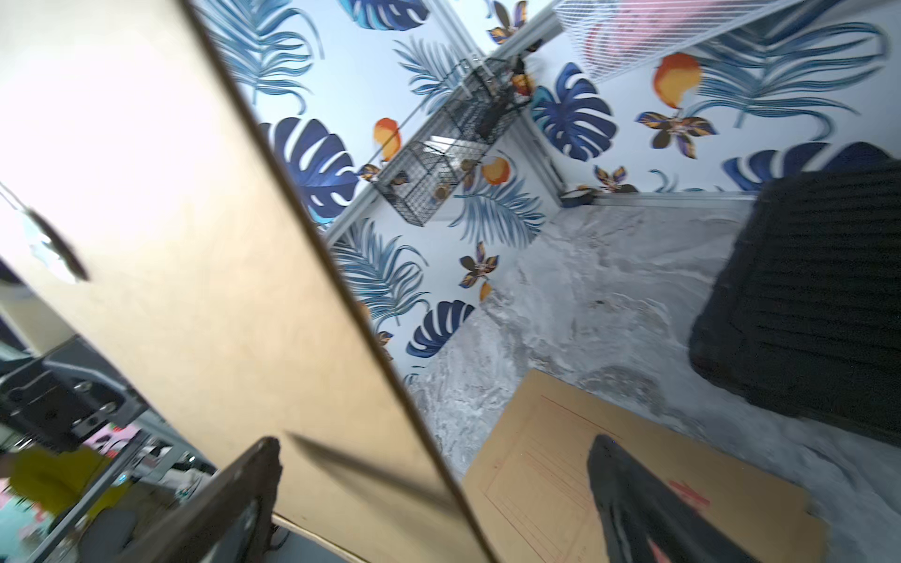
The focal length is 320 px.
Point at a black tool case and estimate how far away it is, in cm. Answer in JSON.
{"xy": [796, 333], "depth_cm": 30.5}
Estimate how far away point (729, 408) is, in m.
0.360
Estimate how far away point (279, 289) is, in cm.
6.5
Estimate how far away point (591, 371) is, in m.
0.507
